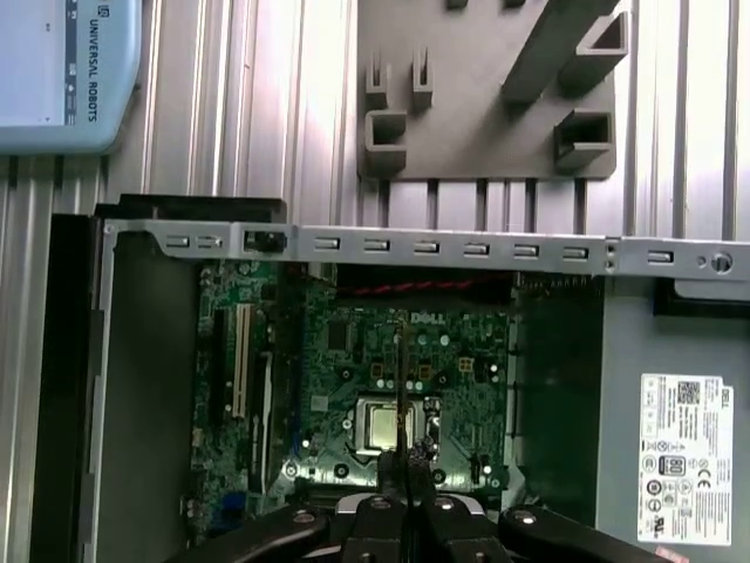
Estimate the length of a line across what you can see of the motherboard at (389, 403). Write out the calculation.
Actual size ~ 24.2 cm
Endpoints: (194, 402), (505, 405)
Size in the image = sqrt((505 - 194)**2 + (405 - 402)**2) = 311 px
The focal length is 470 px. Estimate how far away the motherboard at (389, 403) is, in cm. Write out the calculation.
Depth = focal length * actual size / size in the image = 470 * 24.2 / 311 = 36.6 cm
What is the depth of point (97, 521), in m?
0.22
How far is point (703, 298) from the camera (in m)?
0.20
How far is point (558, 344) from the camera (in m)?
0.28
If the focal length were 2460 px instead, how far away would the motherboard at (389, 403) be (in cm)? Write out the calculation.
Depth = focal length * actual size / size in the image = 2460 * 24.2 / 311 = 191.4 cm
